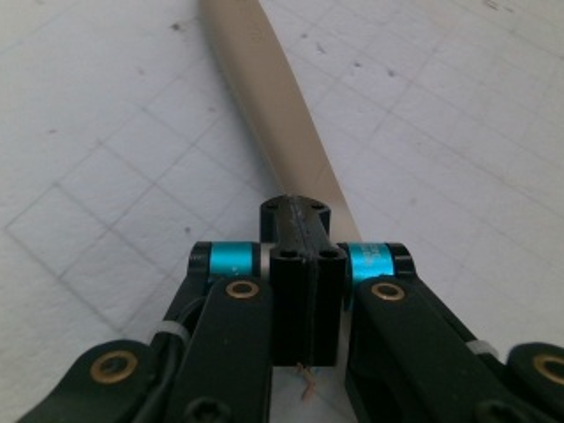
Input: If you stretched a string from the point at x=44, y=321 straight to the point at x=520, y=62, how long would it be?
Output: 20.3 centimeters.
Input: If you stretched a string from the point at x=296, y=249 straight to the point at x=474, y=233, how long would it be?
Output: 8.1 centimeters.
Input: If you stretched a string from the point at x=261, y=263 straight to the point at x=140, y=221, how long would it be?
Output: 5.2 centimeters.
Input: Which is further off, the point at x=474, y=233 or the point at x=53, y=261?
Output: The point at x=474, y=233.
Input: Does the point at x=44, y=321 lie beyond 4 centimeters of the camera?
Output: Yes.
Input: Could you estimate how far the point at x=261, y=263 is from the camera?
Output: 7.7 centimeters.
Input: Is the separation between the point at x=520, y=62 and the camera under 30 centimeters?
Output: Yes.
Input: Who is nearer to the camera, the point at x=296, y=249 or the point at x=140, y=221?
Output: The point at x=296, y=249.
